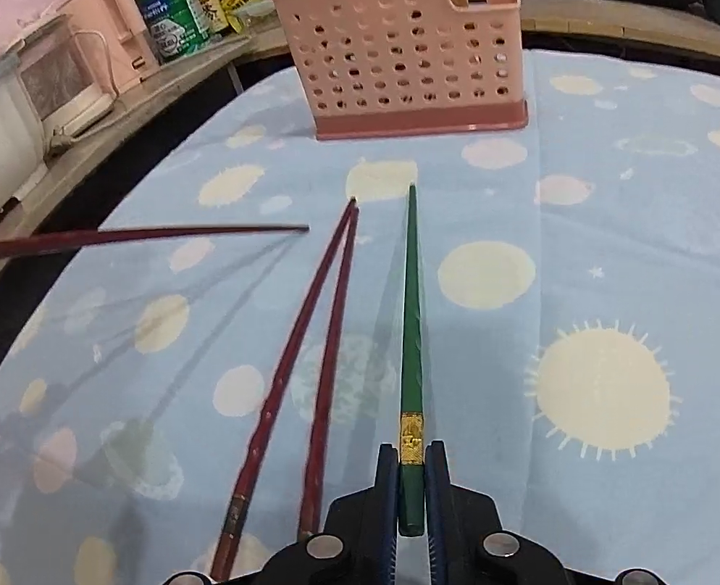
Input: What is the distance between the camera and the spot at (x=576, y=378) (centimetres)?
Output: 17.6 cm
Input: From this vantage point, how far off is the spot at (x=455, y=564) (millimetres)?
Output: 69 mm
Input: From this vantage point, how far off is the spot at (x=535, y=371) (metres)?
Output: 0.184 m
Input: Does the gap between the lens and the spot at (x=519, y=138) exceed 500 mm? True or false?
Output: false
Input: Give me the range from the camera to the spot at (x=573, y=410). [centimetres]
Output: 16.6 cm
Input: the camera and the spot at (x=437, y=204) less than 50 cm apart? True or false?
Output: true
